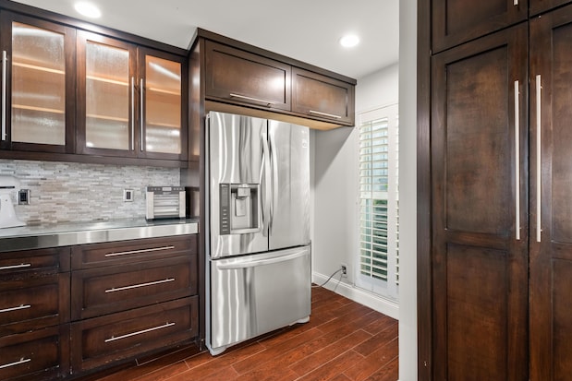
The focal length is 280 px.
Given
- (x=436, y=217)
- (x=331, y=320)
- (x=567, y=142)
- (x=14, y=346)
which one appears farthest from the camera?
(x=331, y=320)

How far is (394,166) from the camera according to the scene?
8.54ft

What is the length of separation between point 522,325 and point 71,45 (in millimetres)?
3068

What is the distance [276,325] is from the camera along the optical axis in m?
2.33

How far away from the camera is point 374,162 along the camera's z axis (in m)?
2.81

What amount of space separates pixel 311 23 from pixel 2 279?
8.28 ft

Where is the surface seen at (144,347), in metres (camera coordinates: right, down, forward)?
(-0.99, 1.11, 1.97)

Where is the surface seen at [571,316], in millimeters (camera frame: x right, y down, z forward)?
(1032, 458, 991)

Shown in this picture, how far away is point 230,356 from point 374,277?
61.6 inches

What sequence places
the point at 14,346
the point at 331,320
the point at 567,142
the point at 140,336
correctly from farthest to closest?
1. the point at 331,320
2. the point at 140,336
3. the point at 14,346
4. the point at 567,142

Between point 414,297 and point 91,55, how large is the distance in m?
2.72

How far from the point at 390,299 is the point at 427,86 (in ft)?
6.75

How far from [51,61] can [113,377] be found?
2.20 metres

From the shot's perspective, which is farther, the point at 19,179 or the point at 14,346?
the point at 19,179

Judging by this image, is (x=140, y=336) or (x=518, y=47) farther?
(x=140, y=336)

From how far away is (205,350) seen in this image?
2.15m

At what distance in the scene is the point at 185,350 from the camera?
7.07 feet

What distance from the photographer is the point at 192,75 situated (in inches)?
90.6

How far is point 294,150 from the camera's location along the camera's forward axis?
2.45 meters

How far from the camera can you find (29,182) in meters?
2.10

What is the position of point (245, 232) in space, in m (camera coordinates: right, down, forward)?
(-0.32, 0.33, 2.19)

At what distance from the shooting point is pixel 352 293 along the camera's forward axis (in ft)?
9.96

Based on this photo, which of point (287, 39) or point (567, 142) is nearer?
point (567, 142)
